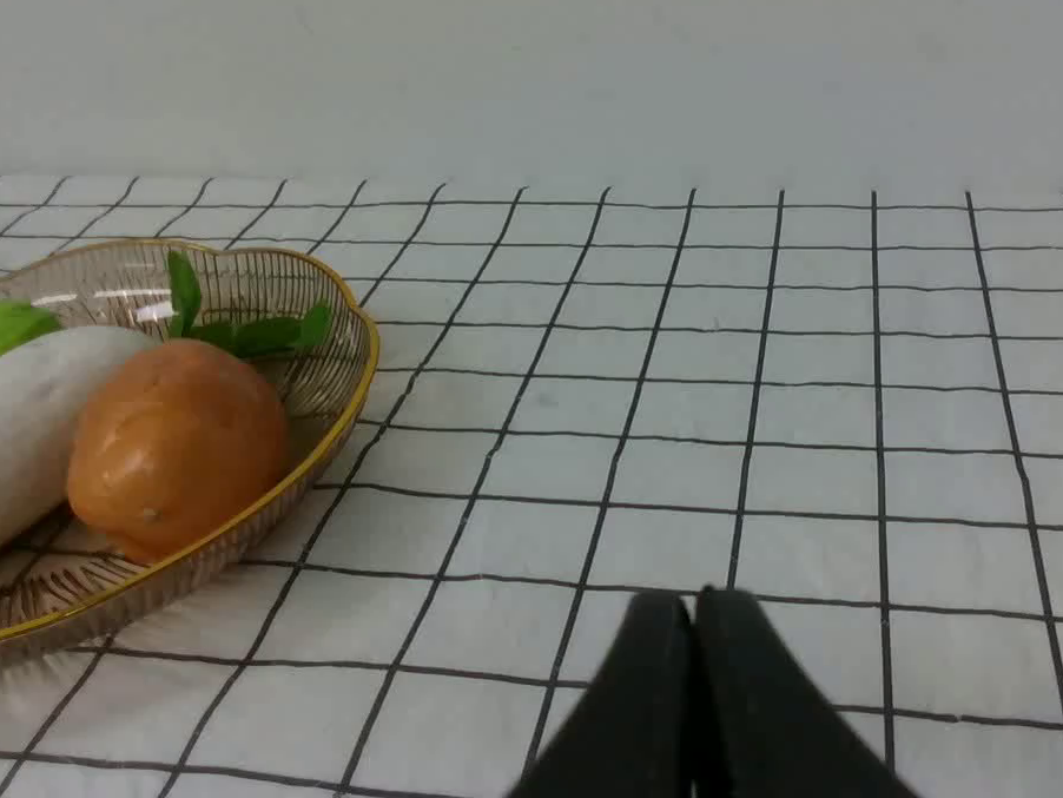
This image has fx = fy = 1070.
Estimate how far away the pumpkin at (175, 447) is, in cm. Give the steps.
Physical size ≈ 7.2 cm
Edge pixels: (95, 528), (254, 369)
Size in the image = √((254 − 95)² + (528 − 369)²) = 225 px
Distance from the camera = focal length × physical size ÷ size in the image = 1070 × 7.2 ÷ 225 = 34.2 cm
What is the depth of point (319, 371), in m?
0.433
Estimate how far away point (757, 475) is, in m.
0.395
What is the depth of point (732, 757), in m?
0.082
